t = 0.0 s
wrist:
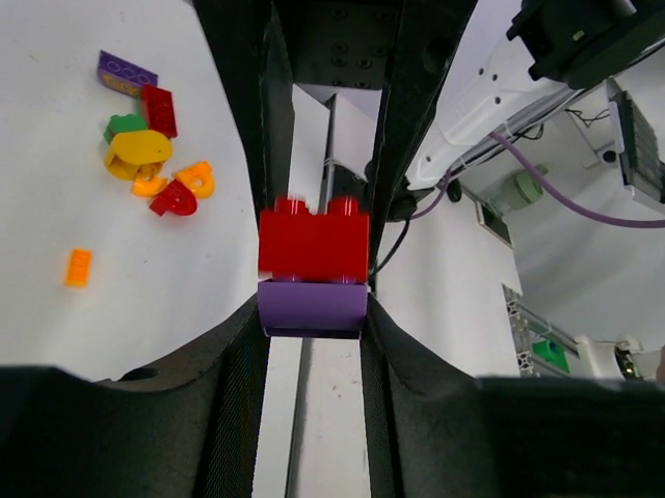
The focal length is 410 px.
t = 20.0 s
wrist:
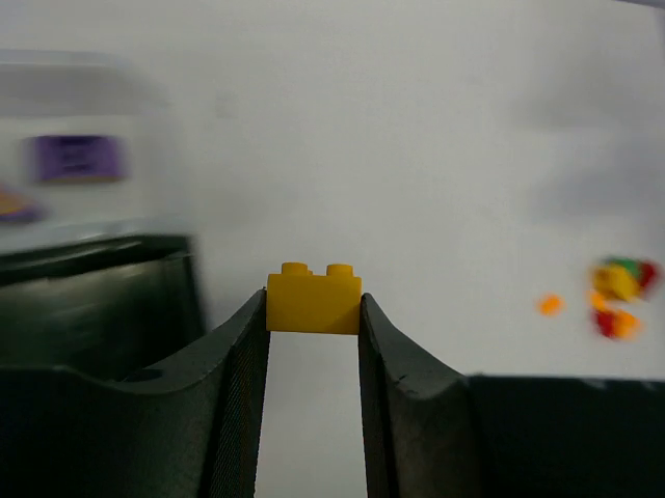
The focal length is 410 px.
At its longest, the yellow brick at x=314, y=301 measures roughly 0.031 m.
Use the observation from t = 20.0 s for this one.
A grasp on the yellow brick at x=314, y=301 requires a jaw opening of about 0.020 m.
